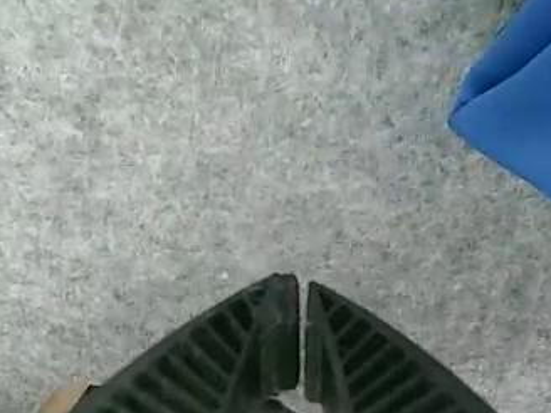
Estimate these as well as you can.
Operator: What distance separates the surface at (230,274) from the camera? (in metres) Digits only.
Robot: 0.234
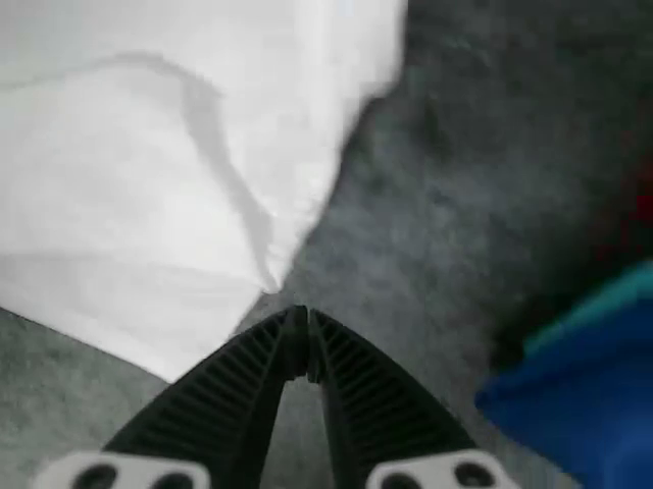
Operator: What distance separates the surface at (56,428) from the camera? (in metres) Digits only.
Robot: 0.237
